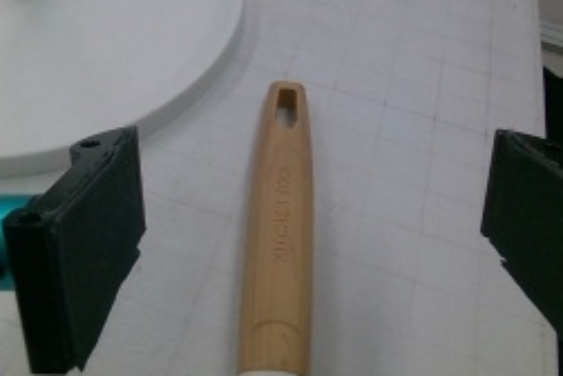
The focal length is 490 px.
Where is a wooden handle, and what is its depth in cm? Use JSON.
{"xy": [278, 278], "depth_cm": 15.1}
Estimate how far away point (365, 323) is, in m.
0.164
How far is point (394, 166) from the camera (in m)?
0.204
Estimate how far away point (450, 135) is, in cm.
21.6
